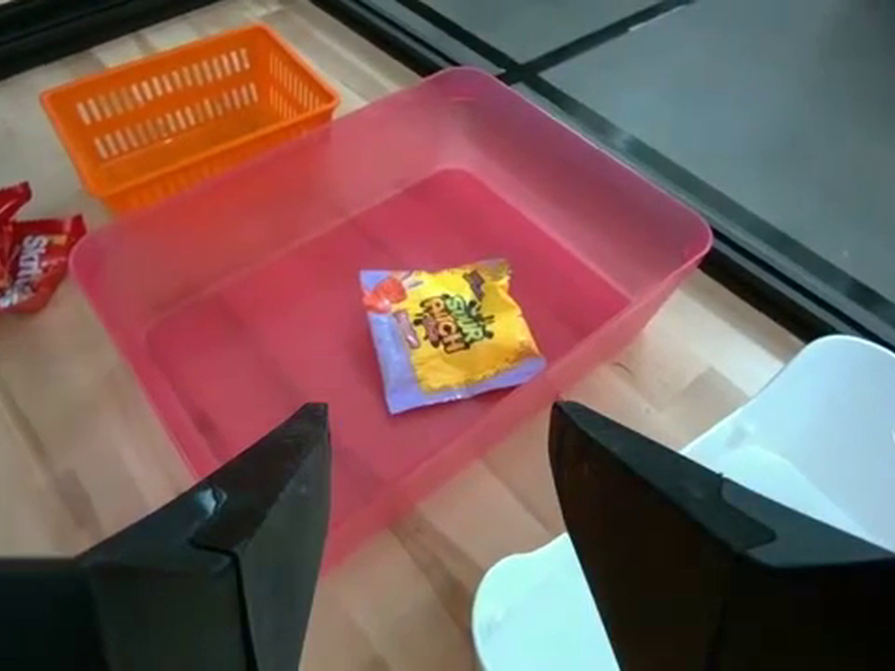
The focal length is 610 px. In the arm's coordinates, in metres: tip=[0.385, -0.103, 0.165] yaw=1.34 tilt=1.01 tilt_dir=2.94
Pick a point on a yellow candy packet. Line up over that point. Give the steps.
Yellow candy packet: at (454, 342)
Spot straight below the gripper: (443, 634)
Error right in the image ≈ 0.010 m
Error up in the image ≈ 0.134 m
Image right, in the arm's axes = (cos(yaw), sin(yaw)) = (cos(1.34), sin(1.34)) = (0.229, 0.973)
Image up, in the arm's axes = (-sin(yaw), cos(yaw)) = (-0.973, 0.229)
Move = error right · image right + error up · image up = 0.010 · (0.229, 0.973) + 0.134 · (-0.973, 0.229) = (-0.128, 0.040) m
New position = tip + move = (0.385, -0.103) + (-0.128, 0.040) = (0.257, -0.063) m
Distance to move = √((-0.128)² + 0.040²) = 0.134 m
Lined up before the move (within 0.02 m)? 0.134 ≥ 0.02, so no
